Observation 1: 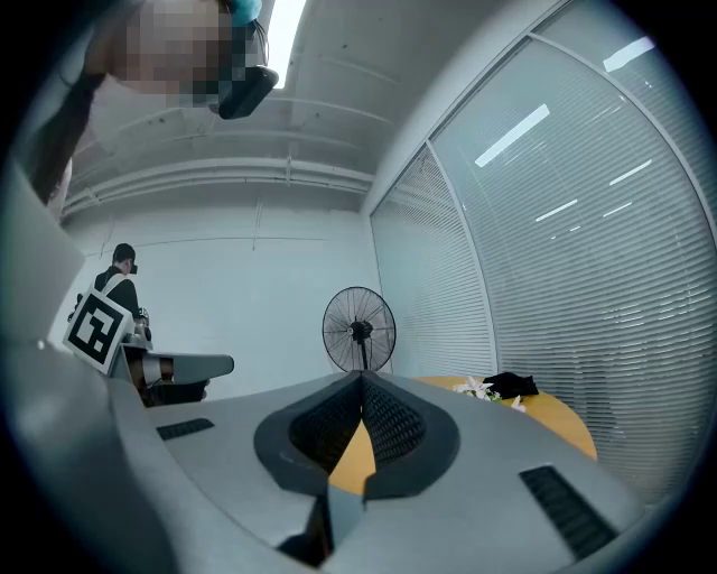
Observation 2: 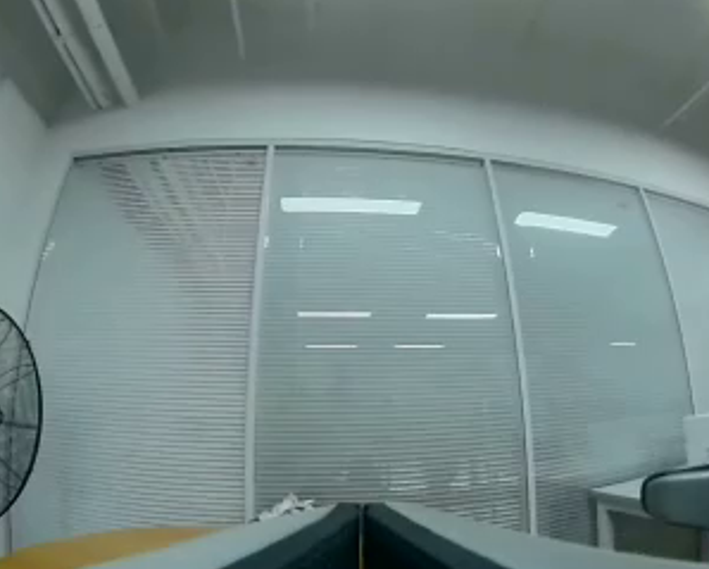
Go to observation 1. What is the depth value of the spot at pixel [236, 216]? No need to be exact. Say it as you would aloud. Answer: one hundred seventy-seven centimetres
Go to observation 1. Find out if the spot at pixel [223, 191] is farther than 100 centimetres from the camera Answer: yes
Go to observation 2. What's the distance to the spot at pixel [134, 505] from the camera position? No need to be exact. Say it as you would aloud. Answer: one hundred seven centimetres
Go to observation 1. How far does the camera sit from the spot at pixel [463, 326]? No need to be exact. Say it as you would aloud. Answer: ninety-two centimetres
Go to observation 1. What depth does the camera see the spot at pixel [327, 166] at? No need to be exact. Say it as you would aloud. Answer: one hundred sixty-eight centimetres
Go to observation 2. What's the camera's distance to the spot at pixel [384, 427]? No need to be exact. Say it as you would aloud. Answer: one hundred twenty-nine centimetres
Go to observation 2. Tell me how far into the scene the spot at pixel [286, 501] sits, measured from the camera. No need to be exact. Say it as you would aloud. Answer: seventy centimetres
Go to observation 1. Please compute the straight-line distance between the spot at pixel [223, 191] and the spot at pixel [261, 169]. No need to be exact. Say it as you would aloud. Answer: eighty-three centimetres
